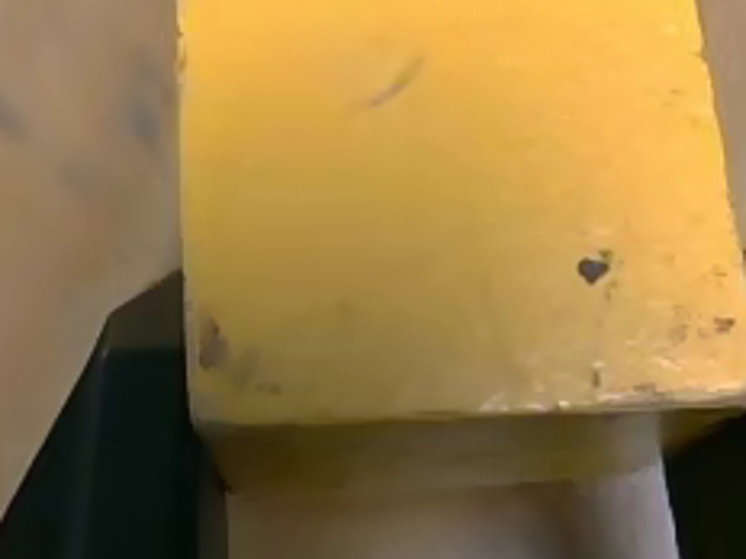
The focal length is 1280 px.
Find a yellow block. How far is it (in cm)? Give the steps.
Position in the image: (451, 184)
Edge pixels: (180, 230), (729, 194)
Size in the image = √((729 − 180)² + (230 − 194)²) = 550 px
Physical size ≈ 4.2 cm
Distance from the camera = focal length × physical size / size in the image = 1280 × 4.2 / 550 = 9.8 cm
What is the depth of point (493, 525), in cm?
14.4
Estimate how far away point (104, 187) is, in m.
0.16
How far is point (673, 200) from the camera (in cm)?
9.5
